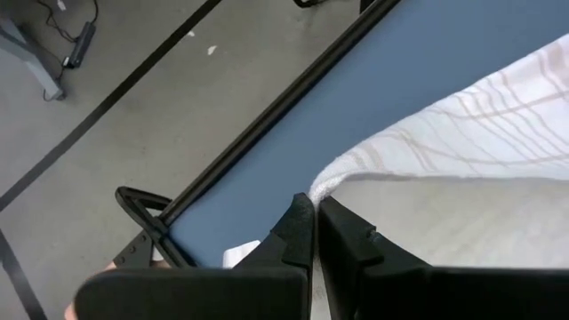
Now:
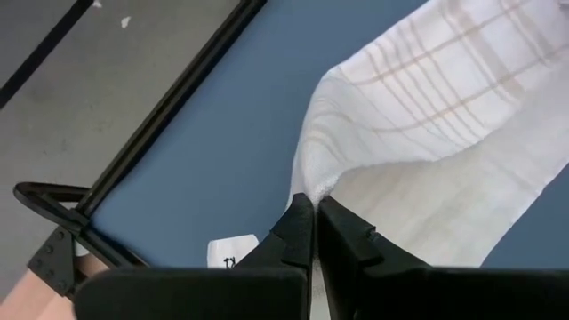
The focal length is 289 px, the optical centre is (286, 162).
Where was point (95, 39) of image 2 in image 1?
[183, 64]
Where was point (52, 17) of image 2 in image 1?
[153, 44]
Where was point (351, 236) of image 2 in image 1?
on the gripper
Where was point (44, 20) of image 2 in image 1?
[146, 47]
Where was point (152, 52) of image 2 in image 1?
[229, 79]
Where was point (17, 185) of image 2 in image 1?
[118, 188]
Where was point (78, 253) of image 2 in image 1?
[155, 258]
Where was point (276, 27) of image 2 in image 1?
[360, 70]
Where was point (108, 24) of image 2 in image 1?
[196, 52]
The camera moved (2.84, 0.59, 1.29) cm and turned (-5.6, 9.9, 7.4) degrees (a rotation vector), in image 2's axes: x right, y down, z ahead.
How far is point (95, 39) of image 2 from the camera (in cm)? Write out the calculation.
Same point in image 1: (183, 64)
Lens distortion: small
With the camera's turn undone = (183, 64) rotated by (5.6, -9.9, -7.4) degrees = (101, 41)
Disparity in x = 101 - 95 = 6 px, too small to triangulate
Depth by eye ≈ 133.3 cm
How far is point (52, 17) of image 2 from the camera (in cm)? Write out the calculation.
Same point in image 1: (153, 44)
Lens distortion: small
With the camera's turn undone = (153, 44) rotated by (5.6, -9.9, -7.4) degrees = (59, 19)
Disparity in x = 59 - 52 = 7 px, too small to triangulate
Depth by eye ≈ 136.0 cm
